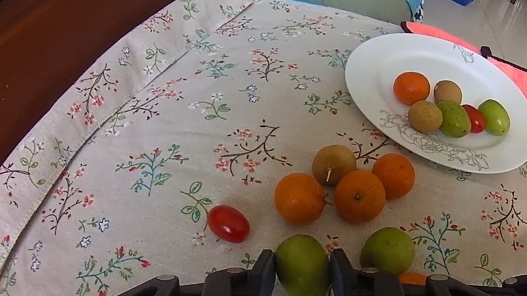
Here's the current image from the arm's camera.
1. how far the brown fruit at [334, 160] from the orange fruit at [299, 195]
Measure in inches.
1.5 inches
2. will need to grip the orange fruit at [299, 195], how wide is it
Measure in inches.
1.2 inches
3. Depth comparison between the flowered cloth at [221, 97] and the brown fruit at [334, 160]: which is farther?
the flowered cloth
